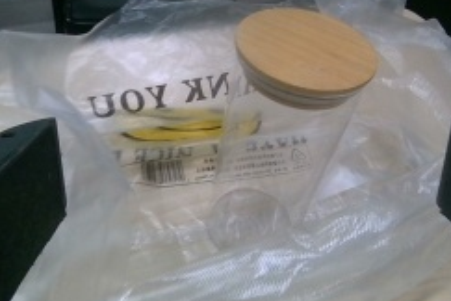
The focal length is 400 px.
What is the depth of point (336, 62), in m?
0.184
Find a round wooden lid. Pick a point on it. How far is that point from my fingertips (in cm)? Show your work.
Where the fingertips would meet: at (246, 132), depth ≈ 11.4 cm
Round wooden lid: at (305, 54), depth ≈ 18.6 cm
Ahead = object depth − fingertip depth = 18.6 − 11.4 = 7.2 cm
Right of the fingertips ≈ 3.3 cm
Down from the fingertips ≈ -3.1 cm
Total distance = √(ahead² + right² + down²) = √(7.2² + 3.3² + (-3.1)²) = 8.5 cm
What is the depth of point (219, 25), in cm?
32.3
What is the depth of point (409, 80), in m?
0.234
